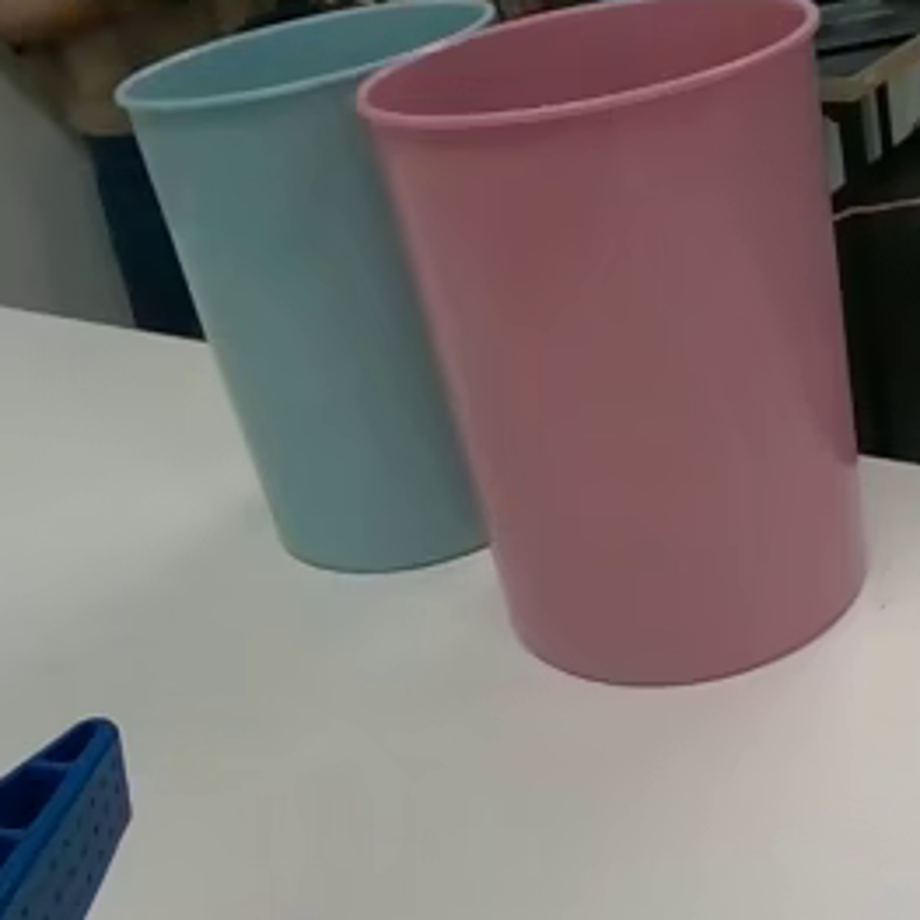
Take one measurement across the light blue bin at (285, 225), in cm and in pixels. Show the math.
Physical size ≈ 24.5 cm
Edges: (306, 19), (306, 561)
Size in the image = 561 − 19 = 542 px
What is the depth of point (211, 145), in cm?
52.6
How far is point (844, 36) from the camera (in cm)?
153.8
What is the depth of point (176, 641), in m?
0.58
